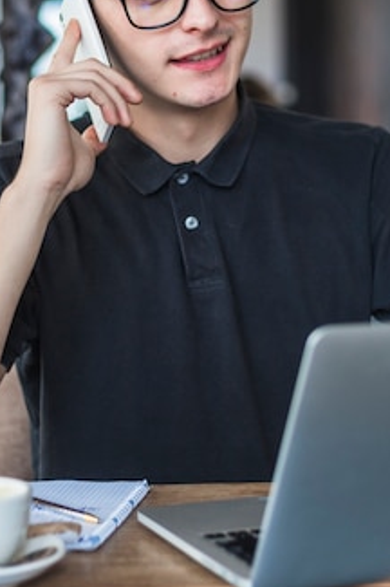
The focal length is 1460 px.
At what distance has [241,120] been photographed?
71.6 inches

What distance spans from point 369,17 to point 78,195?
27.2 ft

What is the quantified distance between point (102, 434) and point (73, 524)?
44 cm

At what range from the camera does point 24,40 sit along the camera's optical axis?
2999mm

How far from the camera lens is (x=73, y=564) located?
1181 millimetres

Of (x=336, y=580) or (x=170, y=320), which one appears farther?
(x=170, y=320)

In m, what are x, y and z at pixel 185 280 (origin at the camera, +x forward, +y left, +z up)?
(1.71, 0.01, 0.01)

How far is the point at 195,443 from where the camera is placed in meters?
1.70

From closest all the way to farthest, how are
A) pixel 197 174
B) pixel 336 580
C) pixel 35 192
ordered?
1. pixel 336 580
2. pixel 35 192
3. pixel 197 174

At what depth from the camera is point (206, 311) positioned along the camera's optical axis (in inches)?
67.4

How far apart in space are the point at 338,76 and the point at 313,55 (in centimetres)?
88

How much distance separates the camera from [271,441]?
1.75 metres

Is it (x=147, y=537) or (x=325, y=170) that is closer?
(x=147, y=537)

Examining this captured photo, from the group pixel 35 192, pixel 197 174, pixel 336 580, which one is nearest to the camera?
pixel 336 580

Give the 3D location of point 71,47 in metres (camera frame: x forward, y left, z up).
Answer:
(1.61, 0.14, 0.27)

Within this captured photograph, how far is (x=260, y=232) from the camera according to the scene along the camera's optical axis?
1.77 m

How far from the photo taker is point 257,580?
3.53 ft

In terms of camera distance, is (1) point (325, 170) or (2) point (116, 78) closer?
(2) point (116, 78)

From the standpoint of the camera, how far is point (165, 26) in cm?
163

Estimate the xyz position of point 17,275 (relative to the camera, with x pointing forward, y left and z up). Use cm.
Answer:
(146, 18, 2)

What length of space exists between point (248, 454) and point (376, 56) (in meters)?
8.10

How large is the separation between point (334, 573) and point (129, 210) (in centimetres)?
73

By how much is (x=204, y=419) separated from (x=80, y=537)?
0.50m
